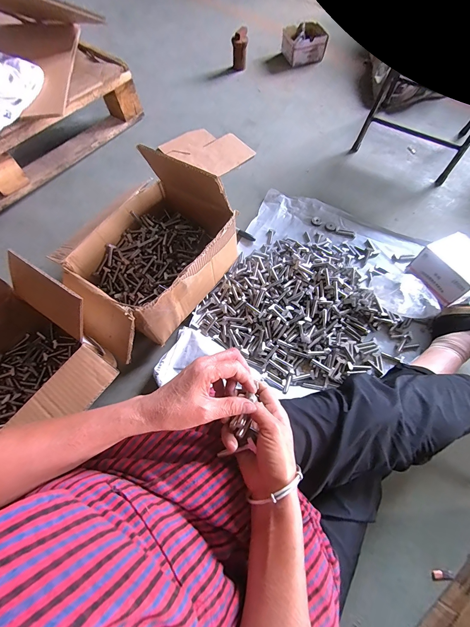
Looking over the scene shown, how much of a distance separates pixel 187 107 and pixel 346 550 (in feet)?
4.809

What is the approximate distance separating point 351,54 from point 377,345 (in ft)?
4.607

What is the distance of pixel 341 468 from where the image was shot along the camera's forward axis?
0.371m

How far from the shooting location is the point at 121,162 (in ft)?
3.316

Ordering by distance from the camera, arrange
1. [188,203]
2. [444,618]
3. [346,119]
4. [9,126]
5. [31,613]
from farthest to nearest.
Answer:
[346,119] → [9,126] → [188,203] → [444,618] → [31,613]

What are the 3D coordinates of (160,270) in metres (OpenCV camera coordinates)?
(-0.186, -0.106, 0.683)

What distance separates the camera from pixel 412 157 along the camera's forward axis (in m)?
0.982

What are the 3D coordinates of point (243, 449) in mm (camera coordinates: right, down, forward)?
(9, 160, 322)

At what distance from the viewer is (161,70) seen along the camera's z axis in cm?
127.6

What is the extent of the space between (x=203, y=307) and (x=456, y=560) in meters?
0.731

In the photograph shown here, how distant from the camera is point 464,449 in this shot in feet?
1.944

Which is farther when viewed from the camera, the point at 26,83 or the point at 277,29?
the point at 277,29

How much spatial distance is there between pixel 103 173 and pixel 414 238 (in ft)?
3.516

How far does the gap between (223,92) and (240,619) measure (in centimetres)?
155.5

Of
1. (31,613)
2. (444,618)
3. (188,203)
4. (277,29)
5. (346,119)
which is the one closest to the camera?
(31,613)

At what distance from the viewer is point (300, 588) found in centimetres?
24.7

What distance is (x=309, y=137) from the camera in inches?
40.63

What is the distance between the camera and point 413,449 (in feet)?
1.326

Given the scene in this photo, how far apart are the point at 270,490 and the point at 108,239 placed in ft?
2.163

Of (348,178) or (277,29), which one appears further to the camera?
(277,29)

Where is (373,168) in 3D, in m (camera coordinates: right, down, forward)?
(0.485, -0.506, 0.962)

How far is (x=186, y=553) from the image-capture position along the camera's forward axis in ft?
0.826
